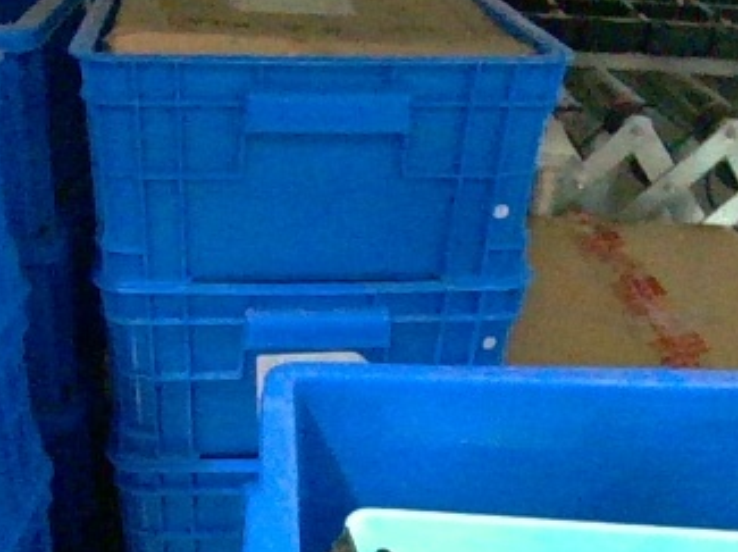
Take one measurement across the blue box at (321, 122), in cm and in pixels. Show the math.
Physical size ≈ 29.6 cm
Opposite edges: (89, 122), (546, 122)
Apparent size = 546 - 89 = 457 px
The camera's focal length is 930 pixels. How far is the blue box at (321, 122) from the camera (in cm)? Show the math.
Depth = focal length · physical size / apparent size = 930 · 29.6 / 457 = 60.2 cm
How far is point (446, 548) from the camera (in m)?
0.509
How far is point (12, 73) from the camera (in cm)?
59.6
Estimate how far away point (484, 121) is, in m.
0.602
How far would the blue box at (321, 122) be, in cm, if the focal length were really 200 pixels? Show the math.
Depth = focal length · physical size / apparent size = 200 · 29.6 / 457 = 13.0 cm
